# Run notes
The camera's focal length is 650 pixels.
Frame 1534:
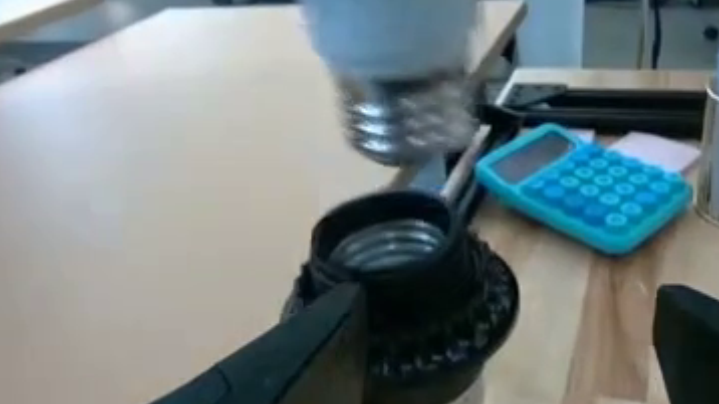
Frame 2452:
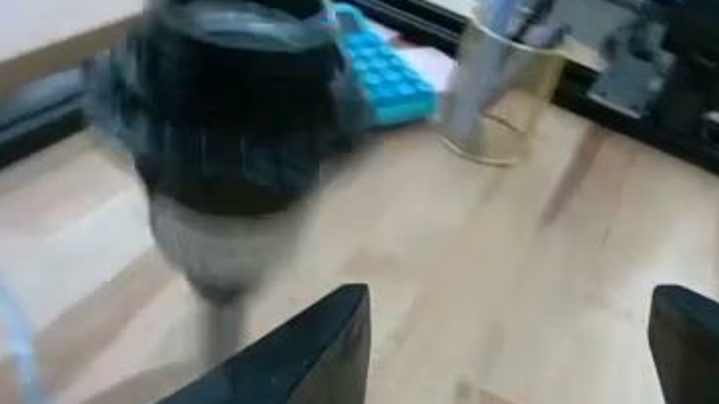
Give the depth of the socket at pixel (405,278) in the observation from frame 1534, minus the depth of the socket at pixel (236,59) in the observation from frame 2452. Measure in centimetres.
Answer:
-5.4 centimeters
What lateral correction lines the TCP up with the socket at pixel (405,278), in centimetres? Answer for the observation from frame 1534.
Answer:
left: 2.0 centimeters
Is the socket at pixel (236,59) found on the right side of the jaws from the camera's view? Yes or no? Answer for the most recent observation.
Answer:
no
